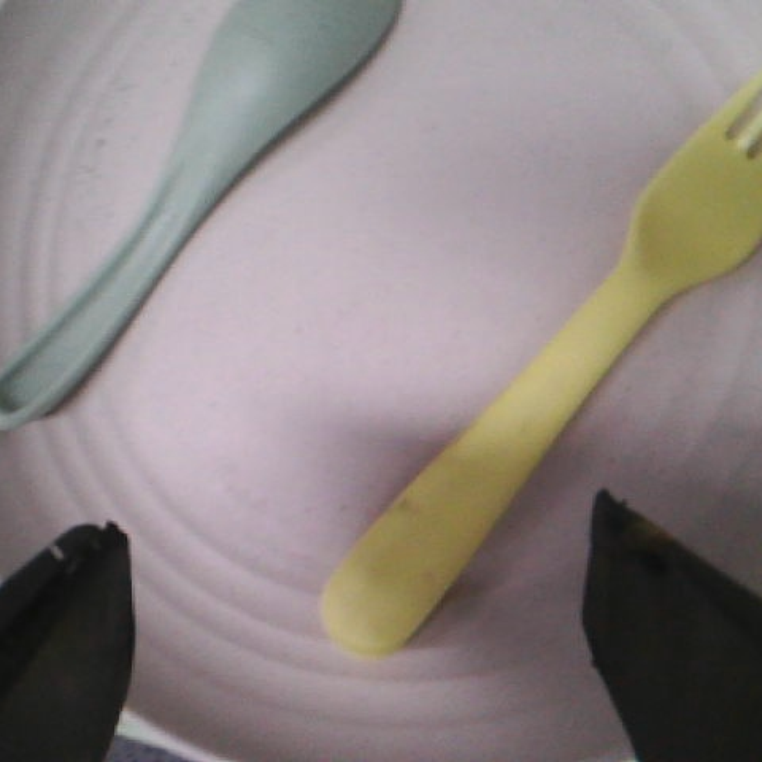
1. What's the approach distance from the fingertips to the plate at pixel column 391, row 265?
Looks like 3.3 in.
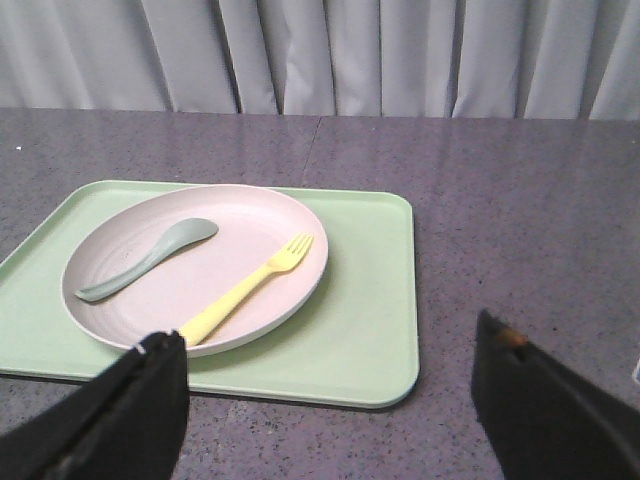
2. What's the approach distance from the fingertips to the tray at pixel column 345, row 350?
Looks like 8.5 in.
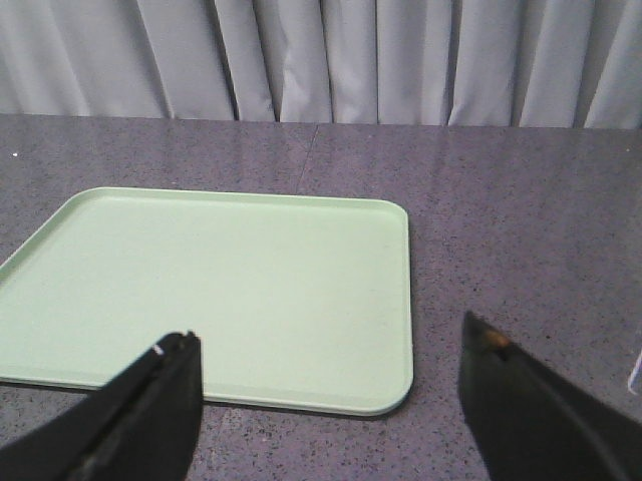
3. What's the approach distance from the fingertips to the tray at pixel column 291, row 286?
Looks like 11.5 in.
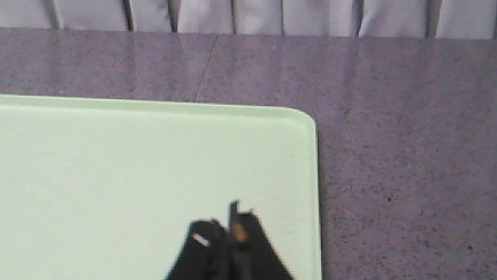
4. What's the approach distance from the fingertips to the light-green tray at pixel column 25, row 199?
Looks like 11.8 in.
